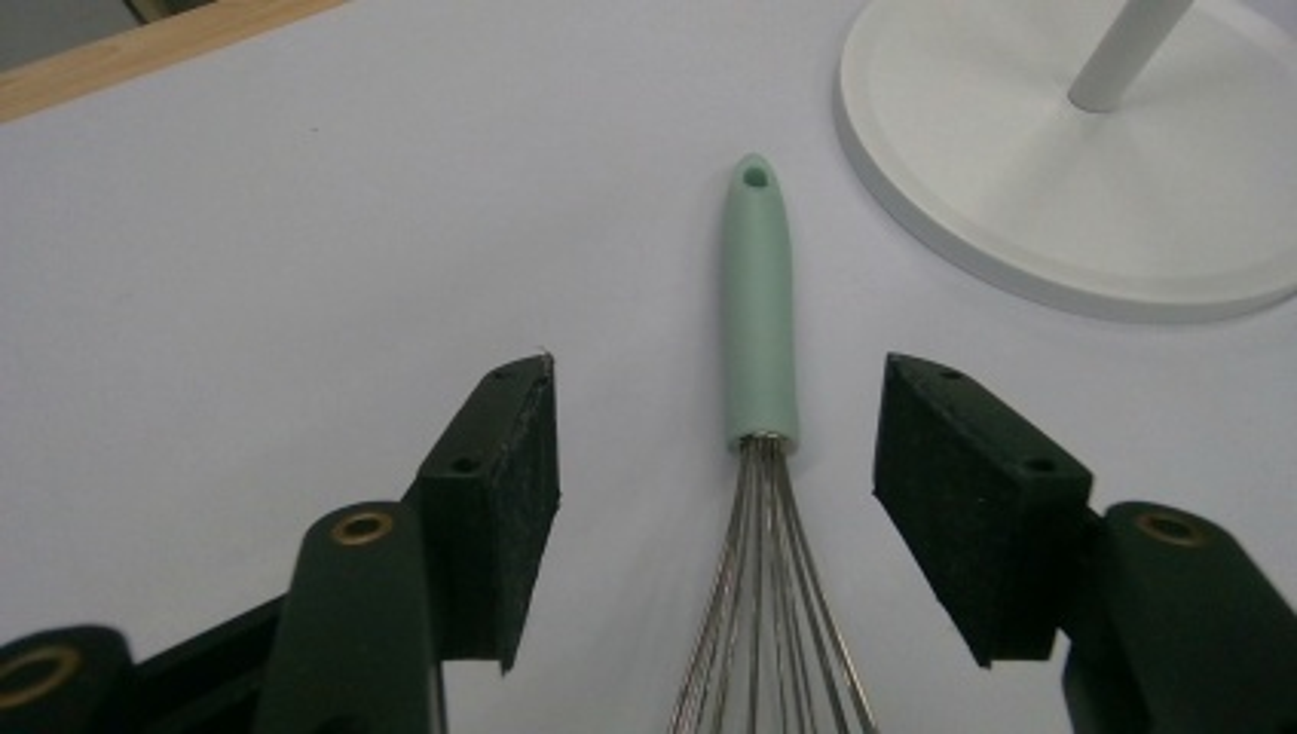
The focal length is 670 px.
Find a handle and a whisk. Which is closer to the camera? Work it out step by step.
Handle: at (760, 252), depth ≈ 22.1 cm
Whisk: at (772, 680), depth ≈ 17.5 cm
Depths: 17.5 < 22.1
Answer: whisk
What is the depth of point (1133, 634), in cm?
5.7
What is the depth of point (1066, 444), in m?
0.210
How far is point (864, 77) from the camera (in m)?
0.282
